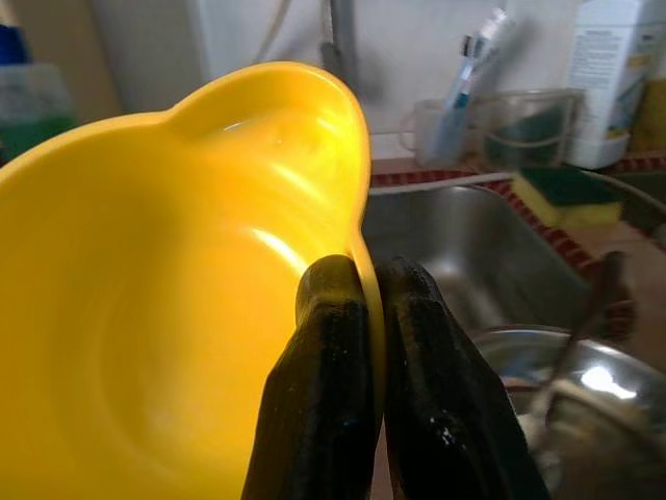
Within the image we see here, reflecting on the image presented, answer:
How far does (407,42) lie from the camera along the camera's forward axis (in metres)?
0.536

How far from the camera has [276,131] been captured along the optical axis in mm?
129

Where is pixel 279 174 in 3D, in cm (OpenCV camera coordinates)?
(-1.8, -2.3, 13.3)

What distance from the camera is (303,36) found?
0.525 m

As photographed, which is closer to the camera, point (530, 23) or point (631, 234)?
point (631, 234)

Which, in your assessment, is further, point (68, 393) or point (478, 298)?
point (478, 298)

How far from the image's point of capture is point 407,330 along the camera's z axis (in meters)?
0.069

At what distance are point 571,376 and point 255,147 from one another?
7.98 inches

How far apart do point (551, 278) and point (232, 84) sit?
370 mm

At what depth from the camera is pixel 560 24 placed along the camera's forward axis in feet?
1.731

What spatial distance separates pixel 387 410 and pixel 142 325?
0.316ft

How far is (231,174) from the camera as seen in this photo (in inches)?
5.34

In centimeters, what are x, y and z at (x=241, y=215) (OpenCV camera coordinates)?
(-3.1, -1.0, 14.1)

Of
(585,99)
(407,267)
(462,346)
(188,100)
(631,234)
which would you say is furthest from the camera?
(585,99)

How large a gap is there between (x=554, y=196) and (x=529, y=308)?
0.386ft

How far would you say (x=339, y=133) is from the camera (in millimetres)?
118

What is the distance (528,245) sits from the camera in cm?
43.9

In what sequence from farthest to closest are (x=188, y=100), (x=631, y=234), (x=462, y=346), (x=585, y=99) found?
(x=585, y=99)
(x=631, y=234)
(x=188, y=100)
(x=462, y=346)

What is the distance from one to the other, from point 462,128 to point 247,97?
460mm

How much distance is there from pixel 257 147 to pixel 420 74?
487 mm

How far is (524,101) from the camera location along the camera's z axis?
0.487 meters

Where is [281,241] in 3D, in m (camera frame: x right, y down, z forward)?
(-0.018, -0.002, 0.140)

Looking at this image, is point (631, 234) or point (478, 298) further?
point (478, 298)
